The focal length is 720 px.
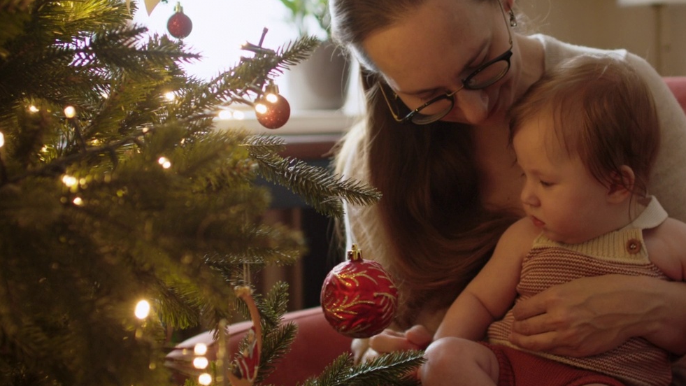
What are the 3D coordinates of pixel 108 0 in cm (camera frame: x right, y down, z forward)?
(-23, -19, 70)

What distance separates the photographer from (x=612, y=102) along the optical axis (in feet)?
3.11

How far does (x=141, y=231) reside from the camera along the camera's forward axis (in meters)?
0.48

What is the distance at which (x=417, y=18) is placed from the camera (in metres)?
0.98

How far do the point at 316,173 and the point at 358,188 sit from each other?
0.15ft

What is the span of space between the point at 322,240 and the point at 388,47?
1366mm

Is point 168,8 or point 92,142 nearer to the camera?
point 92,142

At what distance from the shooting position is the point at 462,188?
128 centimetres

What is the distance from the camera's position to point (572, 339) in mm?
926

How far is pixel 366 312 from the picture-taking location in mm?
783

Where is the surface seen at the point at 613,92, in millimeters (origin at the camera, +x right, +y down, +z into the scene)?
(365, -135, 953)

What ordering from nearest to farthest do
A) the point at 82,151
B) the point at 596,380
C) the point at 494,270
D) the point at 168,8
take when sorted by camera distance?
1. the point at 82,151
2. the point at 596,380
3. the point at 494,270
4. the point at 168,8

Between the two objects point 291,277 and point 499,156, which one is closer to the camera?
point 499,156

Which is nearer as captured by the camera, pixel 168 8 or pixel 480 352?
pixel 480 352

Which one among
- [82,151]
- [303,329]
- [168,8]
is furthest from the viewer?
[168,8]

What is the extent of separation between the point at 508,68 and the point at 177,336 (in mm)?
1407

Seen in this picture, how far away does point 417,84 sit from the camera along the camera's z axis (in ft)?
3.36

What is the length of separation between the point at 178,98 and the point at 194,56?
0.15 feet

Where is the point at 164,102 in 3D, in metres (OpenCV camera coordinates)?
(-0.17, -0.09, 0.68)

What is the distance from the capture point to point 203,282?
49 centimetres

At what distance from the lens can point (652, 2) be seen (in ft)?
8.07

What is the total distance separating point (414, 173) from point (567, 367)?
0.46 meters

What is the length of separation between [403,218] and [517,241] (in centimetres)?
26
